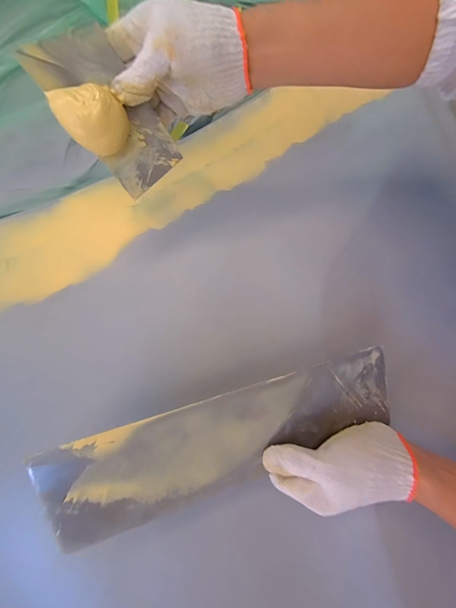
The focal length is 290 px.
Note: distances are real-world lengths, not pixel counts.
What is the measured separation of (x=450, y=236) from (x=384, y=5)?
316 mm

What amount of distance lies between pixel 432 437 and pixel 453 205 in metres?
0.336

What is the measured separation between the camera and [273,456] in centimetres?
27.3

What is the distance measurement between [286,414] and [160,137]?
12.36 inches

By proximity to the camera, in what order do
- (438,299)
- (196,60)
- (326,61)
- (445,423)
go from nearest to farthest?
(196,60)
(326,61)
(445,423)
(438,299)

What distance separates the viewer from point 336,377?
297 millimetres

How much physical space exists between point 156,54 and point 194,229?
0.187m

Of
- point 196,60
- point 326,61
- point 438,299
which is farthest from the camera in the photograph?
point 438,299

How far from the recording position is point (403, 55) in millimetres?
262

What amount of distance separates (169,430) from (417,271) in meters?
0.397

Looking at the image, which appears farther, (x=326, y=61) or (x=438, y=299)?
(x=438, y=299)

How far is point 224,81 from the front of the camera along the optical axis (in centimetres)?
27.2

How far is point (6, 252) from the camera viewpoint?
1.262 ft

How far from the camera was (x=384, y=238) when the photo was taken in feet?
1.391

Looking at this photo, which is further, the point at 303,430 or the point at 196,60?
the point at 303,430

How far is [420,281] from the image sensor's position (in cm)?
41.7

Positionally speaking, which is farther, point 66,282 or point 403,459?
point 66,282

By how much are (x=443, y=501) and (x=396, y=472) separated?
0.177 ft

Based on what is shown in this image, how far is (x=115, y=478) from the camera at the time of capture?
0.817 ft

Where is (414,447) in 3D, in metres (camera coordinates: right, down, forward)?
(0.181, 0.139, 0.281)

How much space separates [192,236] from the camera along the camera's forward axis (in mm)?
397

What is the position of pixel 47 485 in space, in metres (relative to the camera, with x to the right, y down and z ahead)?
(-0.145, 0.146, 0.233)

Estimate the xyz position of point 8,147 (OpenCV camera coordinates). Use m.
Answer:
(-0.321, -0.229, 0.424)
